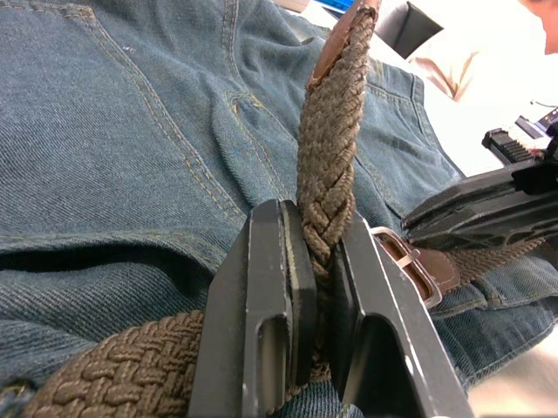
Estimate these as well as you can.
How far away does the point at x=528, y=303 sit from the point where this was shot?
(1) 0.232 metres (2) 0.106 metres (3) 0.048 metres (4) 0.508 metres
1
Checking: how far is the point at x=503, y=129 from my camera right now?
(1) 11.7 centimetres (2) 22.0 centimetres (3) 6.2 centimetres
2
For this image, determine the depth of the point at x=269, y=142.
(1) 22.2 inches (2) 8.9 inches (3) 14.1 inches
2
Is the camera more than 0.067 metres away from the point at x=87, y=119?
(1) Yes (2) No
1
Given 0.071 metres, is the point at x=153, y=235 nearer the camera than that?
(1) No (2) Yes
1
